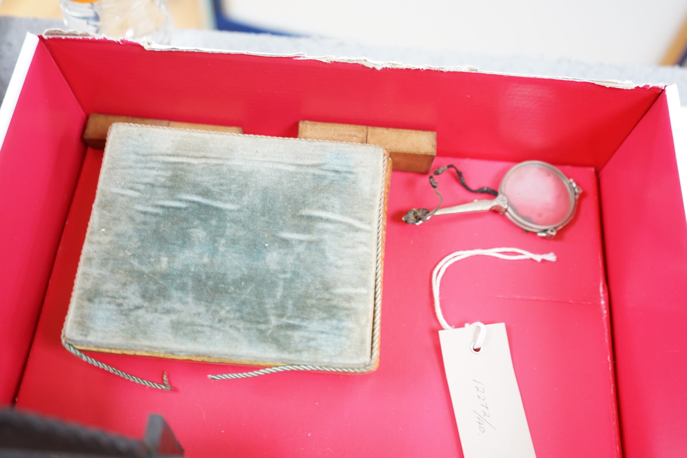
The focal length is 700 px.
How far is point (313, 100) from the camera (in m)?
0.378
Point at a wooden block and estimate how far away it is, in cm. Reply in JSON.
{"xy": [106, 121], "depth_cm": 39.5}
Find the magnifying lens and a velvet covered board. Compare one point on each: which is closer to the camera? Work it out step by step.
Magnifying lens: at (517, 198), depth ≈ 39.5 cm
Velvet covered board: at (234, 249), depth ≈ 33.6 cm
Depths: 33.6 < 39.5
Answer: velvet covered board
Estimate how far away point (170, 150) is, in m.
0.352
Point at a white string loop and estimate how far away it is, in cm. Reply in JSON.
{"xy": [477, 252], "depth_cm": 38.4}
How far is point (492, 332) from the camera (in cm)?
36.7
